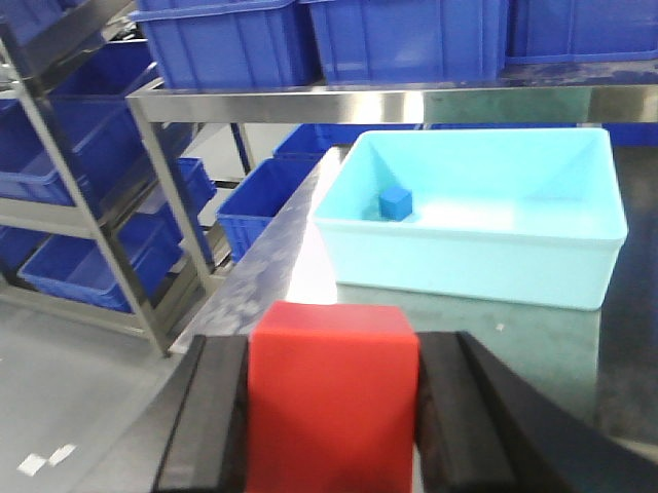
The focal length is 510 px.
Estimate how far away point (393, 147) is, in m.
0.716
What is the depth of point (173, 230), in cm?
175.4
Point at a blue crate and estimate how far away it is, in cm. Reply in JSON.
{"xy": [250, 43], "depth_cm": 94.1}
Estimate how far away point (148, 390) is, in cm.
151.6
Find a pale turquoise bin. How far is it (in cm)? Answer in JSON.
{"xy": [517, 220], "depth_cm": 66.0}
